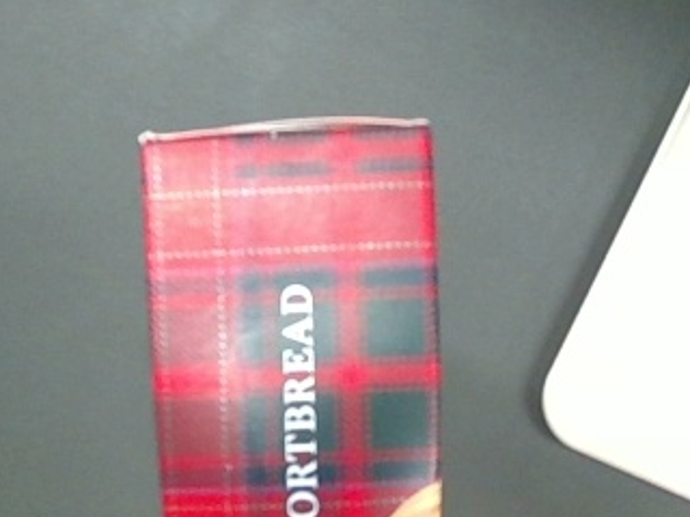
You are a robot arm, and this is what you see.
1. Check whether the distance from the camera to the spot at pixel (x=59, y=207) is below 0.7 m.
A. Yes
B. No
A.
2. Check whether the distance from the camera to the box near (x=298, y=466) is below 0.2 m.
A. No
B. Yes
B.
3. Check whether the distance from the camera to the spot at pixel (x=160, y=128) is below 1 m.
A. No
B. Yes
B.
